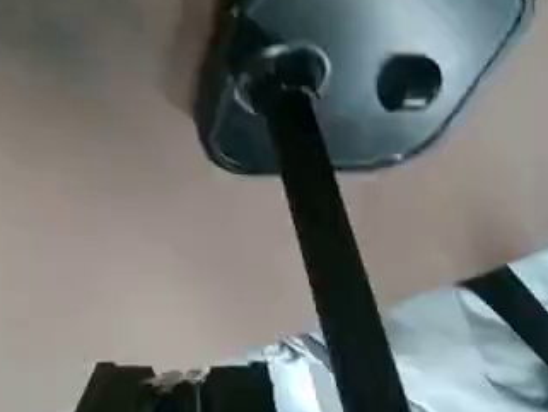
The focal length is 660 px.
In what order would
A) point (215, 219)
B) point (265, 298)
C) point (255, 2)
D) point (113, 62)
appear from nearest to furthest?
point (255, 2) < point (113, 62) < point (215, 219) < point (265, 298)

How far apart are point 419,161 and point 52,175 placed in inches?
8.14

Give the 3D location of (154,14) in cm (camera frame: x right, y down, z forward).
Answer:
(-4.3, -6.9, 23.4)

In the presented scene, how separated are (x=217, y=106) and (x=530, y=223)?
0.35m

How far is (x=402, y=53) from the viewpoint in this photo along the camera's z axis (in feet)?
0.86

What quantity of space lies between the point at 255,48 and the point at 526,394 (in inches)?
26.96

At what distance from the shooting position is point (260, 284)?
0.51 m

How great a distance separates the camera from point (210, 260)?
443 mm

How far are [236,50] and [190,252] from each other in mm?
208

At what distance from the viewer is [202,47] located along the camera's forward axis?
0.26m

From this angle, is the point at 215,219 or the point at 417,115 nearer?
the point at 417,115

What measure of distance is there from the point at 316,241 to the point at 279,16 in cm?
7.9

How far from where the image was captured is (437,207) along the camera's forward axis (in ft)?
1.50

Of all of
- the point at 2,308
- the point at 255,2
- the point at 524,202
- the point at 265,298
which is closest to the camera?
the point at 255,2

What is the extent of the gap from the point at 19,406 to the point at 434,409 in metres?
0.46

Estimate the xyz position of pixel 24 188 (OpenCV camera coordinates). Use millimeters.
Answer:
(-121, -8, 312)

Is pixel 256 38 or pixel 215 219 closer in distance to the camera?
pixel 256 38

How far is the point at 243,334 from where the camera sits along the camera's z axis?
61.1 centimetres

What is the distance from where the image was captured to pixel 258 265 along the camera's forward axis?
47.0 centimetres

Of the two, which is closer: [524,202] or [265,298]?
[524,202]

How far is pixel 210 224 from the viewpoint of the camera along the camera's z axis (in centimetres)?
39.6

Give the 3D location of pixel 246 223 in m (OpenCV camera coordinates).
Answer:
(-0.017, 0.010, 0.405)

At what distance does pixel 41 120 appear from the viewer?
10.61 inches
